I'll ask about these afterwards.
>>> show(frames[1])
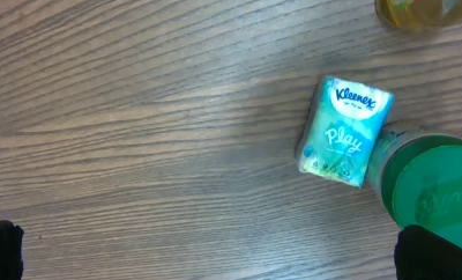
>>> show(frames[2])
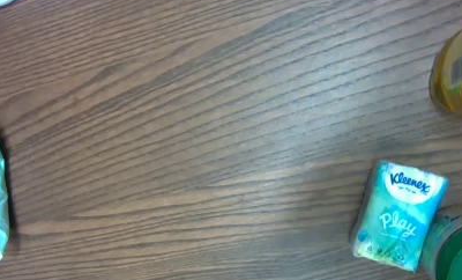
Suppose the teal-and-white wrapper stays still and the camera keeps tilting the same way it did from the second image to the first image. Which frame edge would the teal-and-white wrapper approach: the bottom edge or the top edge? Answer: the top edge
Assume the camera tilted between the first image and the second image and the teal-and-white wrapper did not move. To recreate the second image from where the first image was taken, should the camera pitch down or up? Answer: up
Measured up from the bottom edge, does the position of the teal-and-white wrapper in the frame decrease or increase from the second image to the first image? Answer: increase
